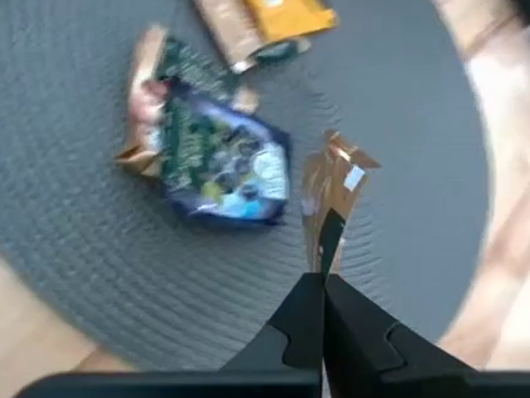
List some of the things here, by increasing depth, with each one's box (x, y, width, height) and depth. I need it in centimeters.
brown snack bar: [116, 26, 50, 150], 16.7 cm
blue snack packet: [161, 80, 130, 146], 19.0 cm

